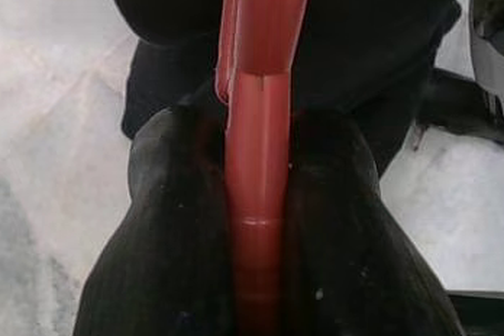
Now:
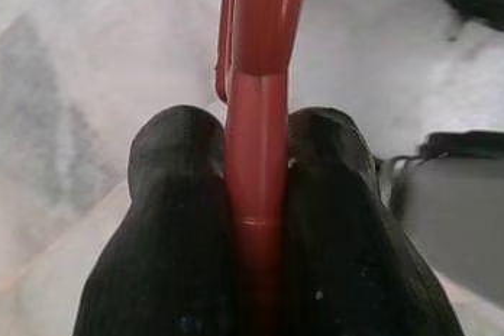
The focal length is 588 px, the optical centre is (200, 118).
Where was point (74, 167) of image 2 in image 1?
[59, 321]
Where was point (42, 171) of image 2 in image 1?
[26, 330]
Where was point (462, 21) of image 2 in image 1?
[422, 130]
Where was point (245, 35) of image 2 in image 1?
on the gripper
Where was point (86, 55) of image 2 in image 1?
[60, 205]
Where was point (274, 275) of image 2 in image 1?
on the gripper
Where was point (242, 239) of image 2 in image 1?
on the gripper
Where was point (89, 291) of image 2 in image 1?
on the gripper
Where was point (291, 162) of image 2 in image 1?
on the gripper
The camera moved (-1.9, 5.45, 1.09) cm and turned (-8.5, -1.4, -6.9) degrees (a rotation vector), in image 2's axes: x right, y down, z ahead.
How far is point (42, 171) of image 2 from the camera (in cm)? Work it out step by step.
In image 1: (26, 330)
Lens distortion: small
With the camera's turn undone = (26, 330) rotated by (8.5, 1.4, 6.9) degrees = (30, 215)
Parallax in y = 215 - 171 = 44 px
Pixels from centre = 215 - 118 = 97 px
Depth = (focal length * move down - pixels from centre * move ahead) / parallax = (588 * 5.45 - 97 * 1.09) / 44 = (3204.6 - 105.73) / 44 = 3098.87 / 44 = 70.4 cm
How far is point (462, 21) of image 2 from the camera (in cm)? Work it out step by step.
In image 1: (422, 130)
Lens distortion: small
With the camera's turn undone = (422, 130) rotated by (8.5, 1.4, 6.9) degrees = (442, 70)
Parallax in y = 70 - 21 = 49 px
Pixels from centre = 70 - 118 = -48 px
Depth = (focal length * move down - pixels from centre * move ahead) / parallax = (588 * 5.45 - (-48) * 1.09) / 49 = (3204.6 - (-52.32)) / 49 = 3256.92 / 49 = 66.5 cm
